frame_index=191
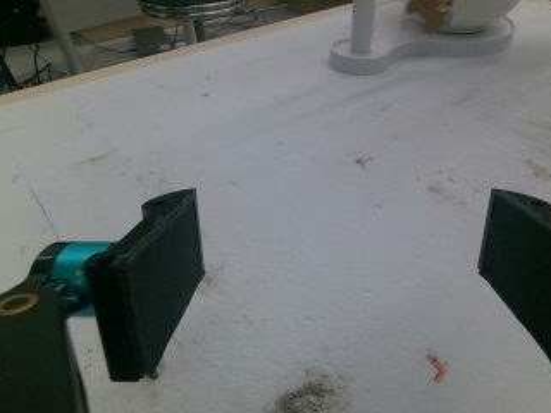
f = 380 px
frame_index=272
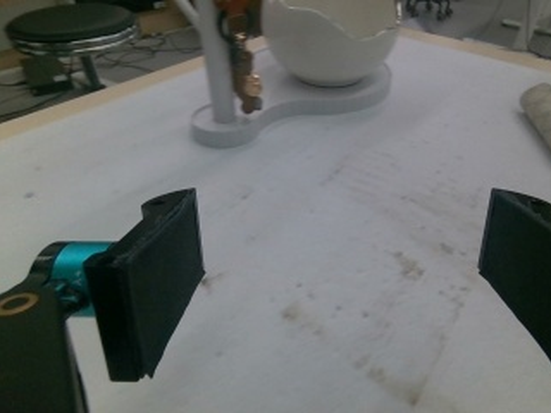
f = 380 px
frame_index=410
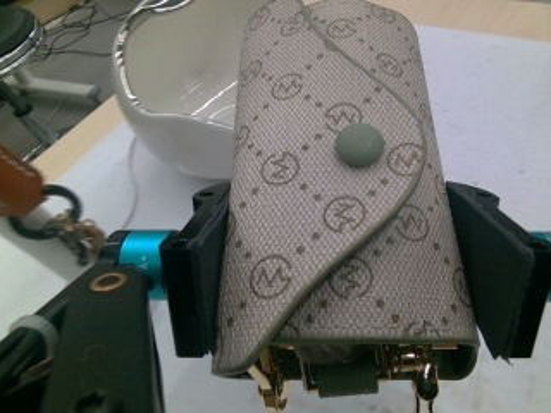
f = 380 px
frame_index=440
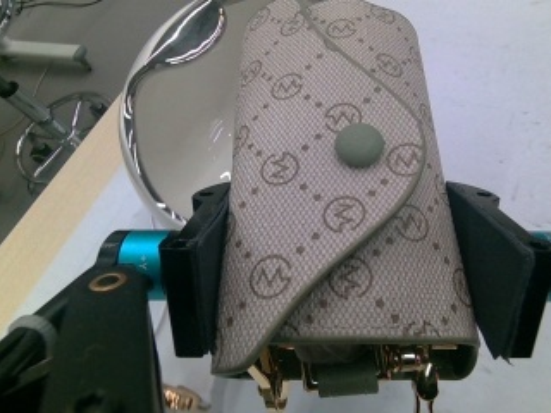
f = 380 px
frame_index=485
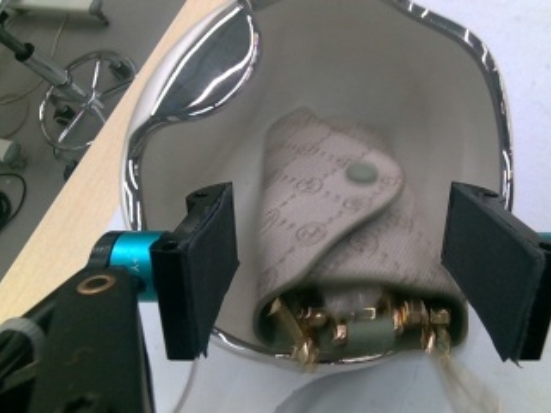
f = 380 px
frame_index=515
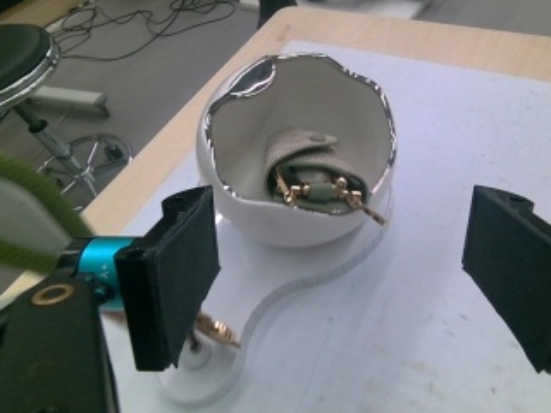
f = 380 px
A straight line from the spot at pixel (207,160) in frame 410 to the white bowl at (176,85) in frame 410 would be 8 centimeters long.
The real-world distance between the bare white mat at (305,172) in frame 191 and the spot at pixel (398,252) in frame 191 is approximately 8 centimeters.
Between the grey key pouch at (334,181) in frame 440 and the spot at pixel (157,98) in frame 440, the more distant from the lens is the spot at pixel (157,98) in frame 440.
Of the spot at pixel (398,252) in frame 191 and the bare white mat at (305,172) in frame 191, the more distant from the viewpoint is the bare white mat at (305,172) in frame 191.
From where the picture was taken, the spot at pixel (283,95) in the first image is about 32 centimeters away.
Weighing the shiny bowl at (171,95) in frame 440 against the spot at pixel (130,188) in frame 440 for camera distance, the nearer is the shiny bowl at (171,95) in frame 440.
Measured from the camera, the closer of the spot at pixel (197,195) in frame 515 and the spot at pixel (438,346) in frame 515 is the spot at pixel (197,195) in frame 515.
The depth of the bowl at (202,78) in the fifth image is 11 centimeters.
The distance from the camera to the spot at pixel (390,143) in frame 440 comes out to 8 centimeters.
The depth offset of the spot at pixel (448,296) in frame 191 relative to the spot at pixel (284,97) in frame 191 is -15 centimeters.
